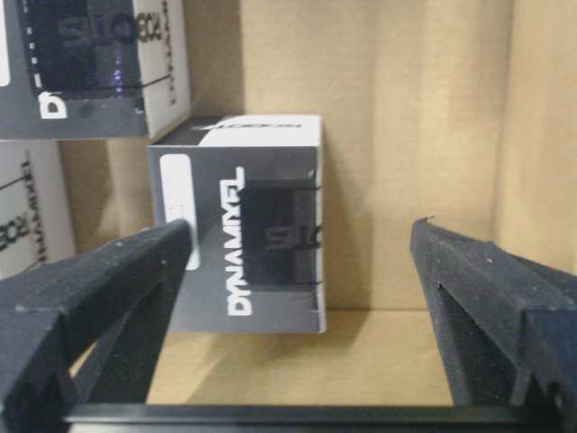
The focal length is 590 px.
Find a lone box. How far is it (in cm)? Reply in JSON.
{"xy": [242, 226], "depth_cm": 16.3}
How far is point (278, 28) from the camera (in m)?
0.194
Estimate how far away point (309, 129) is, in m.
0.179
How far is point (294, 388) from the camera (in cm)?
18.1
